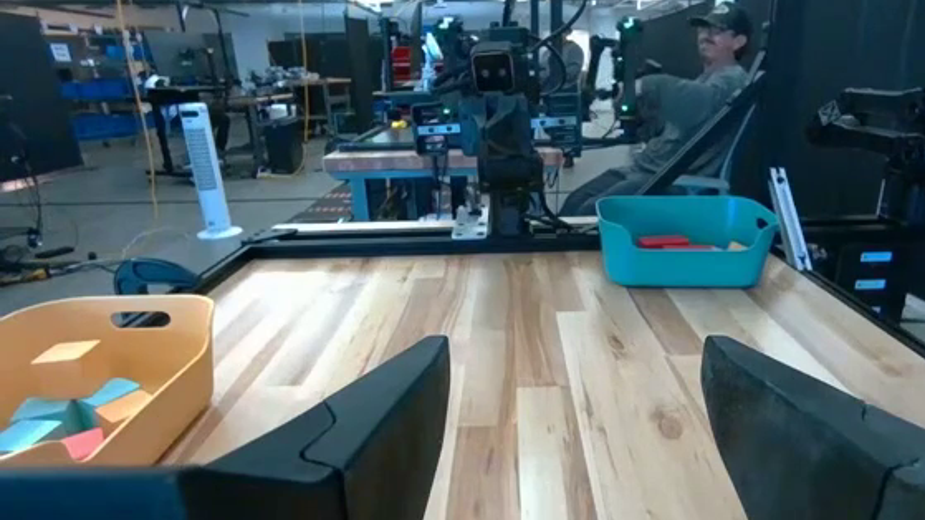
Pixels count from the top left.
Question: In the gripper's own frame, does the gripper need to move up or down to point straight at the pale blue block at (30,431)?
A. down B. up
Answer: A

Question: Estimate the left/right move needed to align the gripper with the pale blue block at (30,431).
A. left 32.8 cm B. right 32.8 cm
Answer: A

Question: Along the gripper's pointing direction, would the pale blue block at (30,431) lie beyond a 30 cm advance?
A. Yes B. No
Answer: B

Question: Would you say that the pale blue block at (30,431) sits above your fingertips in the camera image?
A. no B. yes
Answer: A

